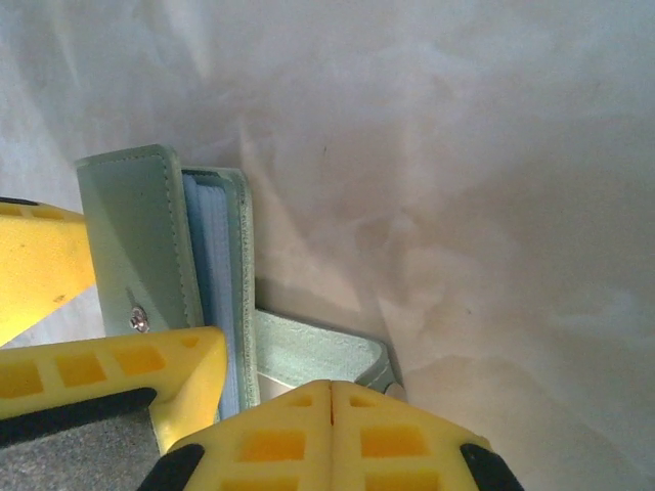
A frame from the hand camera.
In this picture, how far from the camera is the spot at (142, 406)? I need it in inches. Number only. 3.0
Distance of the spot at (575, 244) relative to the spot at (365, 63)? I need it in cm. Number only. 5.5
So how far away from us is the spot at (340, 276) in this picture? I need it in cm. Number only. 10.1
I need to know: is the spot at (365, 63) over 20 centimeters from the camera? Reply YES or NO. NO
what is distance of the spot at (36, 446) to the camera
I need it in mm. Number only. 62
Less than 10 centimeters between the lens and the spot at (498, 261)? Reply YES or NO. YES
